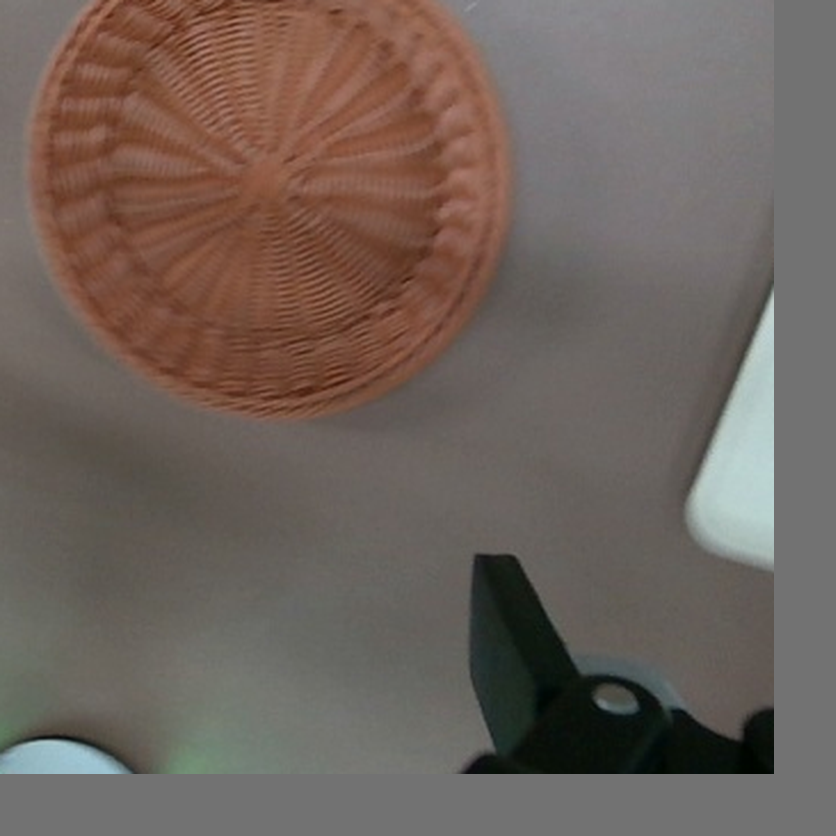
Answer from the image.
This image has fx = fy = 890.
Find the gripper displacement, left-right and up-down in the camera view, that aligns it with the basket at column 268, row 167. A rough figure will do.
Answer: right: 4mm / up: 58mm
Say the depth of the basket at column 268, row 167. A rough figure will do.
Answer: roughly 568mm
